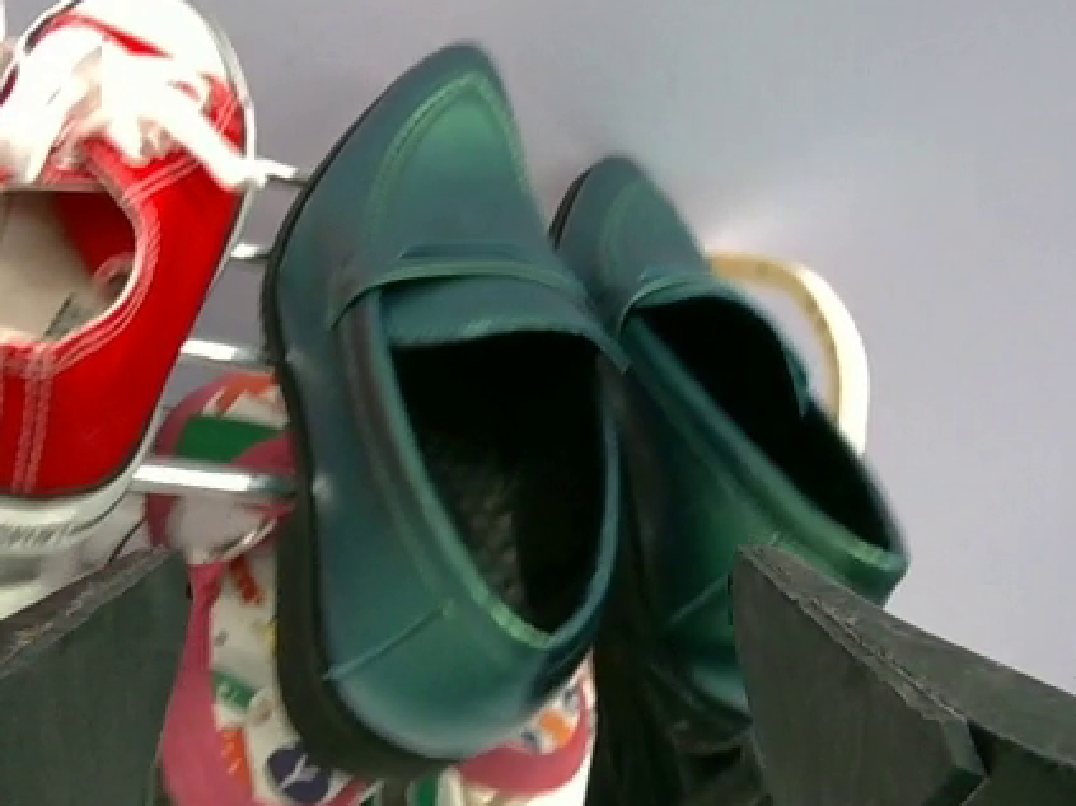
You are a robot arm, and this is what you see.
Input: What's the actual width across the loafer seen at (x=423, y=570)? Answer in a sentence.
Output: The loafer seen at (x=423, y=570) is approximately 10.2 centimeters in width.
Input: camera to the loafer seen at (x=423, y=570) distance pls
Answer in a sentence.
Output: The loafer seen at (x=423, y=570) lies at roughly 25.7 centimeters from the camera.
